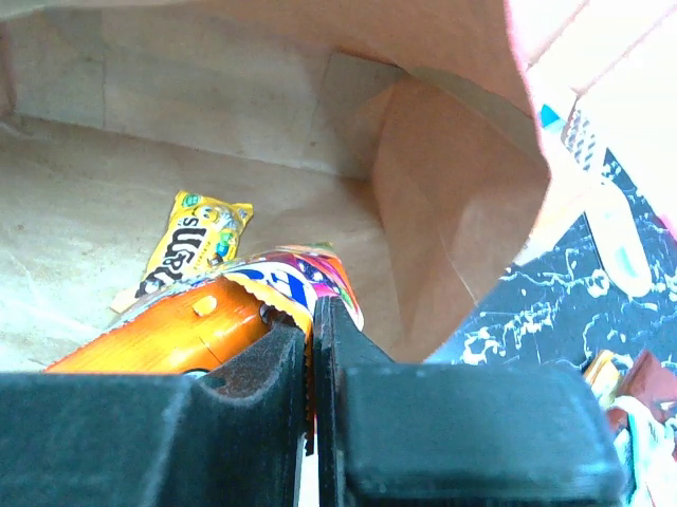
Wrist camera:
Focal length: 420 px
1. Camera distance of the yellow packet @ (196, 240), in cm?
30.5 cm
2. Checking: how far is the spot at (485, 329) from my camera right now, in cm?
38.8 cm
3. Checking: how far is the orange snack packet @ (169, 333) from my camera right now, in cm?
12.0 cm
4. In this picture, how far from the camera is the spot at (286, 474), in cm?
8.7 cm
5. Estimate the camera's range to the spot at (120, 31). Answer in cm.
30.0 cm
